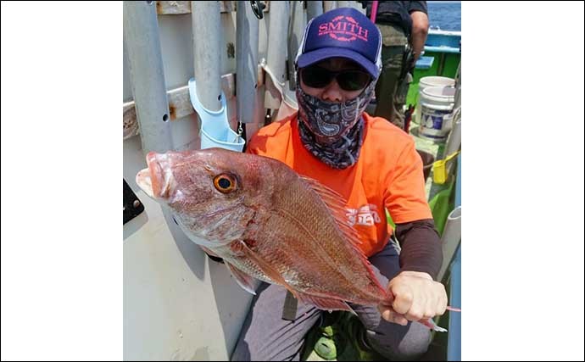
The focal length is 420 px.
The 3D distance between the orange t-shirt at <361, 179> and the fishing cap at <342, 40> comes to 280 mm.
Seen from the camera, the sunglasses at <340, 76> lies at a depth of 857 mm.
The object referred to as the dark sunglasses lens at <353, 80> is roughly 67 mm long.
